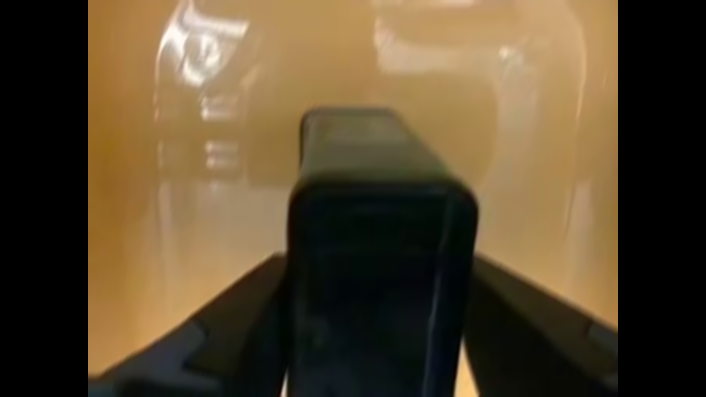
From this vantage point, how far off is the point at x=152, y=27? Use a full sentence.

The point at x=152, y=27 is at a depth of 13.8 centimeters.

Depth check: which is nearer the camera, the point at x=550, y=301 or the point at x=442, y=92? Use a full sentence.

Weighing the point at x=550, y=301 against the point at x=442, y=92 for camera distance, the nearer is the point at x=550, y=301.

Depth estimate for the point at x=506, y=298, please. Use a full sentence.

Measured from the camera, the point at x=506, y=298 is 8.3 centimeters away.

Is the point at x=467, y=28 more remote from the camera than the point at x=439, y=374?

Yes

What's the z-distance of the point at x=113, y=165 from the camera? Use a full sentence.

The picture puts the point at x=113, y=165 at a depth of 15.1 centimeters.

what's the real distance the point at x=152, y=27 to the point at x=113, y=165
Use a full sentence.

The straight-line distance between the point at x=152, y=27 and the point at x=113, y=165 is 4.4 centimeters.

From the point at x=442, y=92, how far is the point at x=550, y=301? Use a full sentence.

Between the point at x=442, y=92 and the point at x=550, y=301, the distance is 8.3 centimeters.

